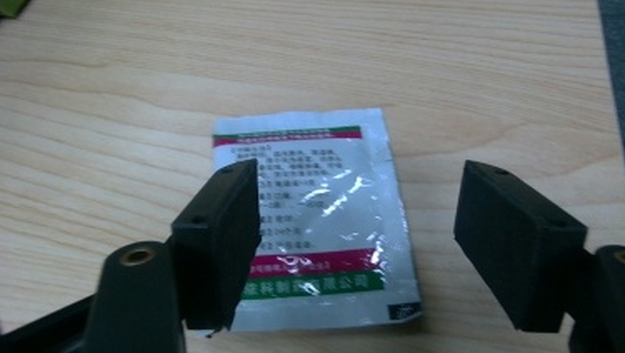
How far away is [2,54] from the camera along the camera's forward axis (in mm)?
185

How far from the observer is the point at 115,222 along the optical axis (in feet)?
0.46

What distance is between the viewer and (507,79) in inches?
6.02

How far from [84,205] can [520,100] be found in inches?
7.13

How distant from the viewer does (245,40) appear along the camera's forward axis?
0.17 metres

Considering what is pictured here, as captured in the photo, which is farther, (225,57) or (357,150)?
(225,57)

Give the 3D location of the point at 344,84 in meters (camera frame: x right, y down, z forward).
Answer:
(0.014, -0.041, 0.159)

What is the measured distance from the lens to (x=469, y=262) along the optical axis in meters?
0.12

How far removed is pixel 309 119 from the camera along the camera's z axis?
0.491ft

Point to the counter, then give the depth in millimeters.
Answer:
(472, 72), 156 millimeters

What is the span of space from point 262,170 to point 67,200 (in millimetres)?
79

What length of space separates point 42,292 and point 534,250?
15.2cm

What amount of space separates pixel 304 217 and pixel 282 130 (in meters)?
0.04

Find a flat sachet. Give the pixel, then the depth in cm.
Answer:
[320, 222], 12.7 cm

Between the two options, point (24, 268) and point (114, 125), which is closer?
point (24, 268)

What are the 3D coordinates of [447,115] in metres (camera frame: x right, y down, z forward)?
(0.056, -0.025, 0.147)

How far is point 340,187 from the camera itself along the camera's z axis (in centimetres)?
13.3

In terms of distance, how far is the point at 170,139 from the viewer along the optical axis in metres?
0.15
